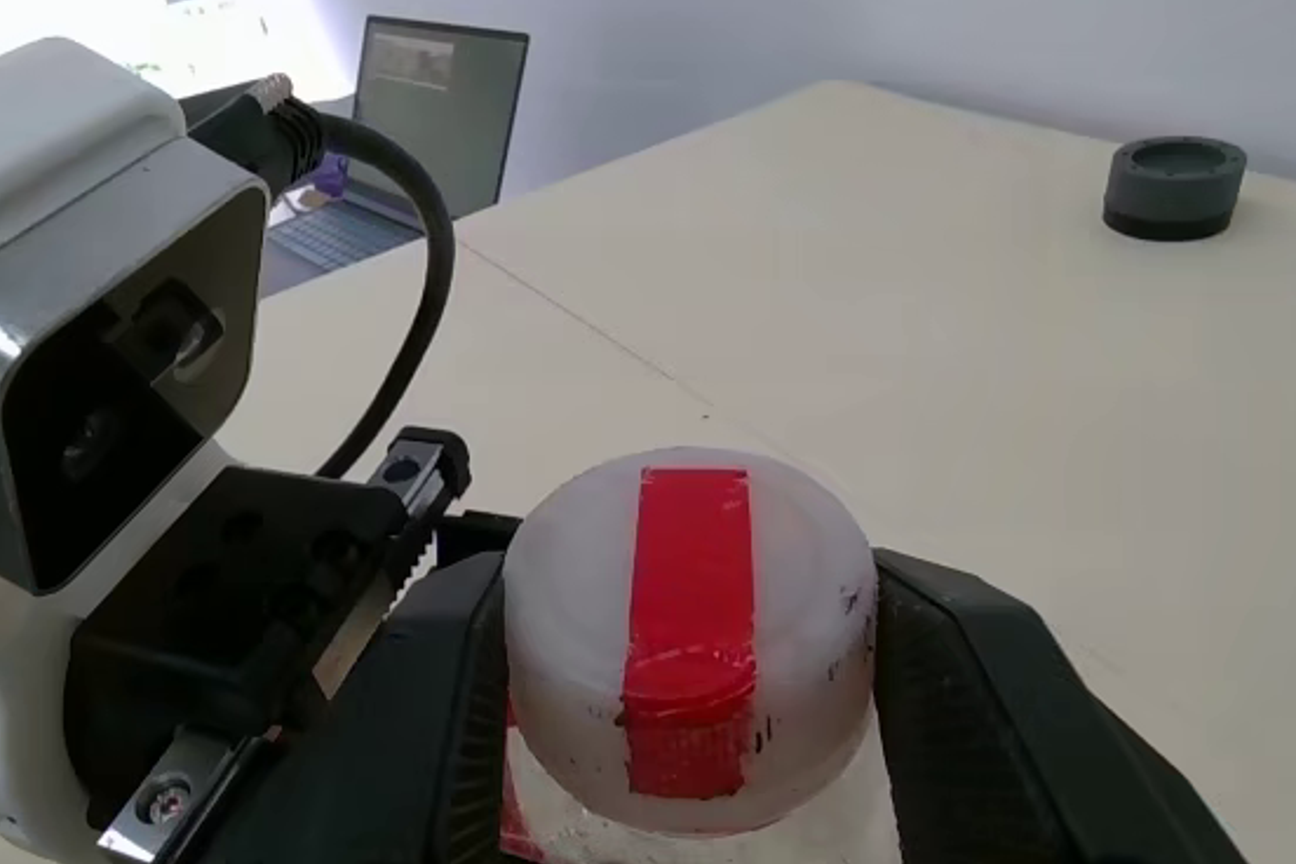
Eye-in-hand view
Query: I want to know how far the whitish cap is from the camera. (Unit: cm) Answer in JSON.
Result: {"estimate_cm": 8.4}
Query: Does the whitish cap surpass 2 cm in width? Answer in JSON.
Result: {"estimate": true}
